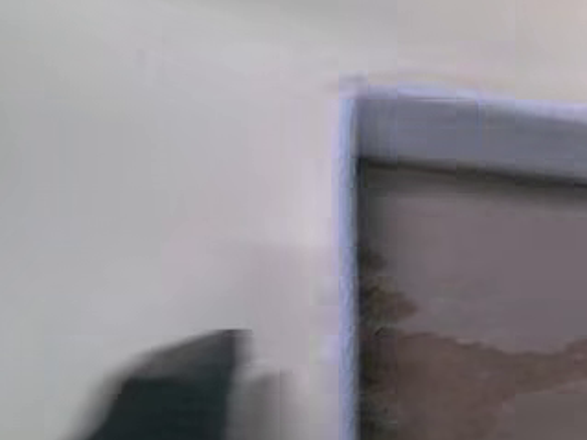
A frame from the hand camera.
Input: Is it the case that the point at column 394, row 411 lies farther from the camera than the point at column 541, row 177?
Output: no
Input: From the camera, how far is the point at column 495, row 347?
Output: about 10.3 centimetres
Input: Quick check: how far is the point at column 429, row 404 from the point at column 394, row 411?
Output: about 0.5 centimetres
Input: Distance, the point at column 495, row 347 to the point at column 422, row 337?
Output: about 1.1 centimetres
Input: distance the point at column 549, row 243 and the point at column 451, row 197
Output: about 1.8 centimetres
Input: Tell me the distance from the viewpoint to the point at column 422, row 337.
Output: about 10.2 centimetres
